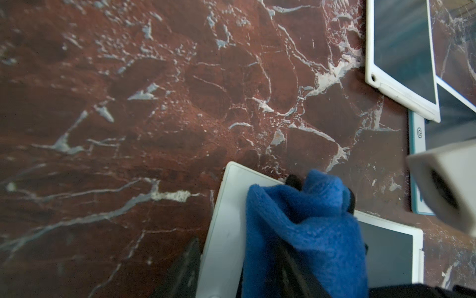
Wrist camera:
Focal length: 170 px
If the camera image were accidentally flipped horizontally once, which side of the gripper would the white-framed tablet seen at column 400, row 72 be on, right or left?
Left.
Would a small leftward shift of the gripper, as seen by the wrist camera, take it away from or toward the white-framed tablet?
Away from.
